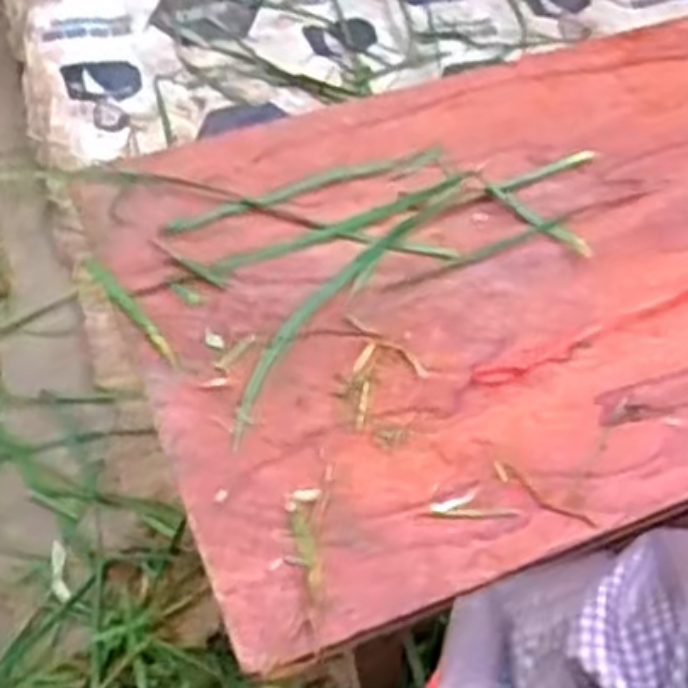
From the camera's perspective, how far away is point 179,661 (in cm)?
95.2

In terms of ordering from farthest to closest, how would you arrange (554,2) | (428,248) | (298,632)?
1. (554,2)
2. (428,248)
3. (298,632)

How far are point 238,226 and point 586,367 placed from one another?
0.250 meters

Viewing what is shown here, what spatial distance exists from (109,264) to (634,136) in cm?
37.2

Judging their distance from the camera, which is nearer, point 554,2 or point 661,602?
point 661,602

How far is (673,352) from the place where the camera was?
2.206 ft

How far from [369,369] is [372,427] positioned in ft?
0.138

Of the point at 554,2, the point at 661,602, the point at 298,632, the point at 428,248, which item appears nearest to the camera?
the point at 661,602

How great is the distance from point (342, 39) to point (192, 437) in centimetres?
101.0

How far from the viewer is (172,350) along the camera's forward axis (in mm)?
701

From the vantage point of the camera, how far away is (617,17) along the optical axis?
1584mm

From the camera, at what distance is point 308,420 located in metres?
0.656

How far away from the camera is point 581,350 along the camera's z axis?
2.215 feet

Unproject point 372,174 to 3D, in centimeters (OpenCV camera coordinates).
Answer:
(2.2, -11.6, 79.5)

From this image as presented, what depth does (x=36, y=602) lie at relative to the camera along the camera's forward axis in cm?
105.9

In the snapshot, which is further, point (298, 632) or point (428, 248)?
point (428, 248)

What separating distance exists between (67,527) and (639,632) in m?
0.760

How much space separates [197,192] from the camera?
800 mm

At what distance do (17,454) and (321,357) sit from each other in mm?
577

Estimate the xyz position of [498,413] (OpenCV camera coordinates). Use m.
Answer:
(0.090, 0.041, 0.649)

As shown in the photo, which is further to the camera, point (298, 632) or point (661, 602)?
point (298, 632)

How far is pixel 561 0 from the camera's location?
1588 millimetres

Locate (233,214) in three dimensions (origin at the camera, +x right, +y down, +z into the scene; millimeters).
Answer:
(-70, -84, 775)
